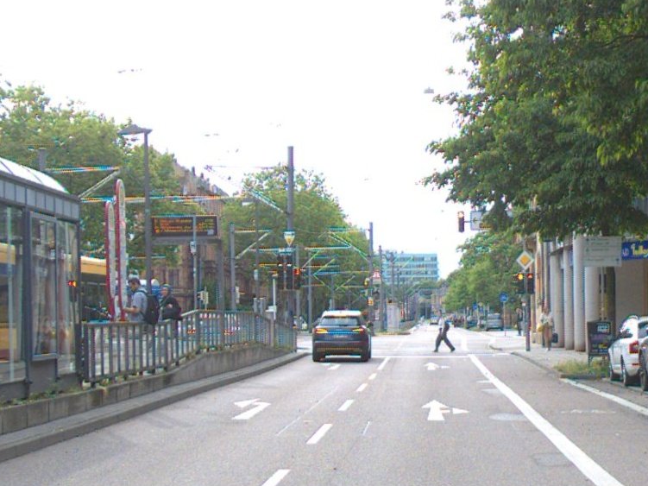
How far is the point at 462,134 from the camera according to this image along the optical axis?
36461 millimetres

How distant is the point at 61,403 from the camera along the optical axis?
19201mm

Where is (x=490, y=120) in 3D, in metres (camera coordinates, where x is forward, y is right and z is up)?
(35.65, 4.28, 3.00)

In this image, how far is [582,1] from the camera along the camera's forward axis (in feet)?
67.0

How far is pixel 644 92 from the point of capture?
2068 centimetres

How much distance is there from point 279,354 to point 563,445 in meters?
30.3

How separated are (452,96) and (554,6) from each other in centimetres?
1713

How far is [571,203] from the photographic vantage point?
109 ft

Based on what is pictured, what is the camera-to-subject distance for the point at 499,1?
2081 cm

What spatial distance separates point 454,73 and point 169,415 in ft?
61.3

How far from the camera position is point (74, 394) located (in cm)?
1991

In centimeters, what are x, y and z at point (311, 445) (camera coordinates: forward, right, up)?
(1623, -15, -225)

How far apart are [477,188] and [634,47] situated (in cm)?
1345

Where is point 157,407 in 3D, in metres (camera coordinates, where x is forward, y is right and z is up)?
(23.05, -2.69, -2.56)

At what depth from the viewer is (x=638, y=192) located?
39392 millimetres

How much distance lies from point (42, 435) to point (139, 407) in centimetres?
532

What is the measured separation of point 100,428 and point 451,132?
753 inches

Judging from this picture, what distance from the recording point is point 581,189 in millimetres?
33266
